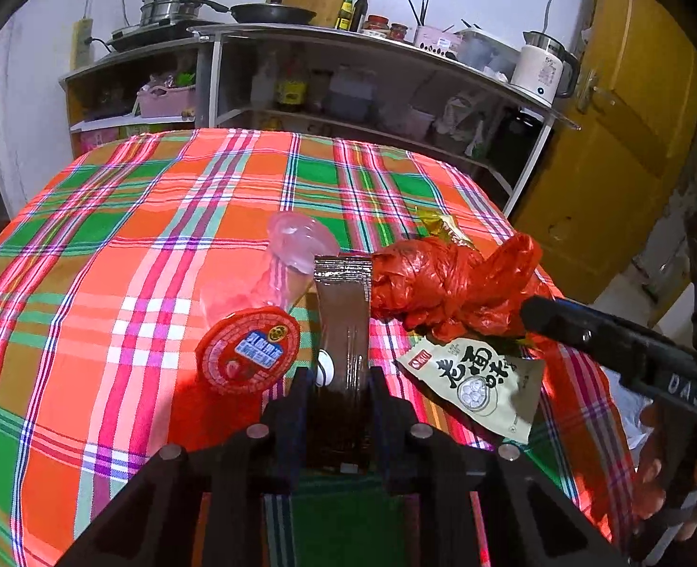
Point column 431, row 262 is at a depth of 14cm.
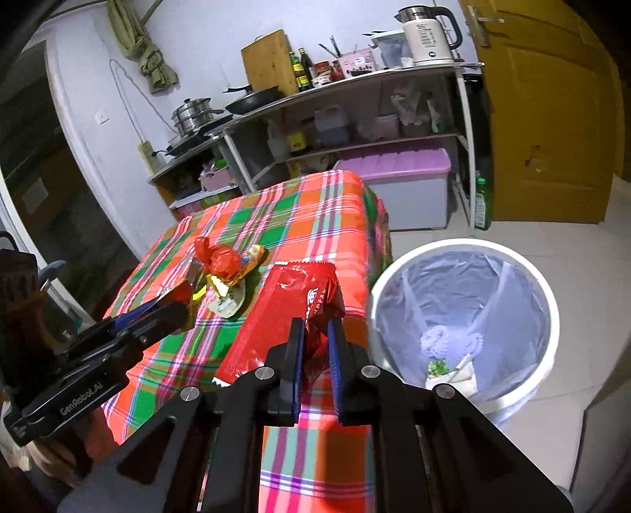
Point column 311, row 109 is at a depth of 108cm.
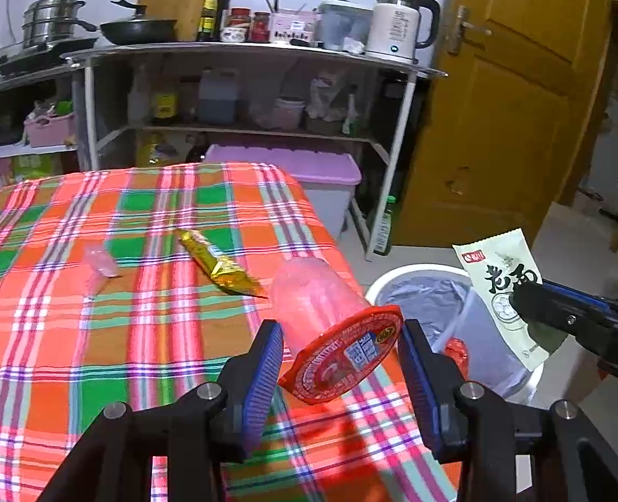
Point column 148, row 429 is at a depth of 7cm.
